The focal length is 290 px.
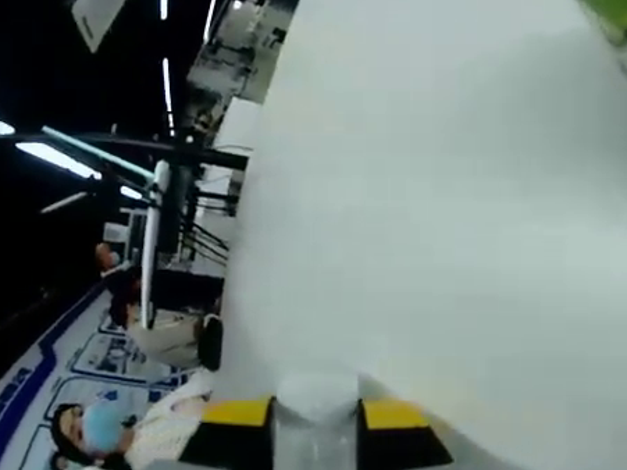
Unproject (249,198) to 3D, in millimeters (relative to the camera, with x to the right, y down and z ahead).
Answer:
(-98, -58, 440)

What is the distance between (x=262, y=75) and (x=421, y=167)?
5417 mm

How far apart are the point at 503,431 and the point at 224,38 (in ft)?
19.09

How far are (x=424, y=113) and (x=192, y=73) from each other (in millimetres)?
5873

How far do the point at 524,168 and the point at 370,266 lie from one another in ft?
0.28

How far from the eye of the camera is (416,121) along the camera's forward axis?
0.418 feet

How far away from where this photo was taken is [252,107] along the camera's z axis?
1736mm

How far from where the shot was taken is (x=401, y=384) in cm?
10.2

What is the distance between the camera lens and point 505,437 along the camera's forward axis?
0.06 metres

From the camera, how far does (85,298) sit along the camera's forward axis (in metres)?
3.68

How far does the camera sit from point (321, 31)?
0.992 feet

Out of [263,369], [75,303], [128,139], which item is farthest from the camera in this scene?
[75,303]

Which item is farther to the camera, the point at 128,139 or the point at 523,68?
the point at 128,139

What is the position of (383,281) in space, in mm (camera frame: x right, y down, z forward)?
(32, 21, 129)

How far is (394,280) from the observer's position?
0.401ft

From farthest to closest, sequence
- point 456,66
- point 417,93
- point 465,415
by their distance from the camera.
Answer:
1. point 417,93
2. point 456,66
3. point 465,415

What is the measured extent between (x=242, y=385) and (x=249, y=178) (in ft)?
1.06

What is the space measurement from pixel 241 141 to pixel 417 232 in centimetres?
178.9

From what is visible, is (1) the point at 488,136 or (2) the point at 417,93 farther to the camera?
(2) the point at 417,93

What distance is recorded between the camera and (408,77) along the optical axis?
0.14 meters

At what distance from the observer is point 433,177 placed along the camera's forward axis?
0.368 ft

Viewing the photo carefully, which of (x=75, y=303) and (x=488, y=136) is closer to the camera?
(x=488, y=136)

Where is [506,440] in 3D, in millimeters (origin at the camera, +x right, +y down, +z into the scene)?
(58, 58, 55)
